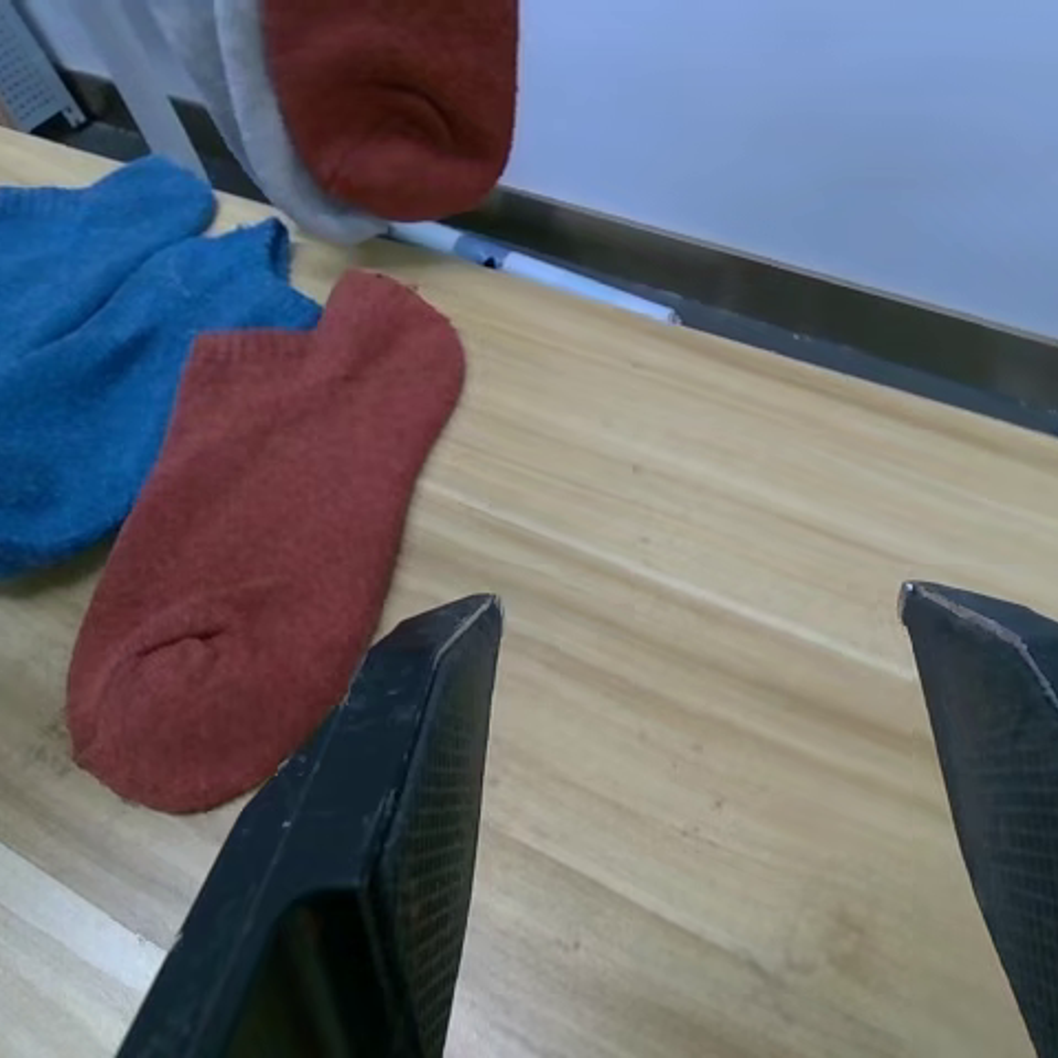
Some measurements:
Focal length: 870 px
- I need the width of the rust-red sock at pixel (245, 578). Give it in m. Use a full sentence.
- Side to side, the width of the rust-red sock at pixel (245, 578) is about 0.078 metres.
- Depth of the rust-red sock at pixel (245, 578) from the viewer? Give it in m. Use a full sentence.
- The camera is separated from the rust-red sock at pixel (245, 578) by 0.240 metres.
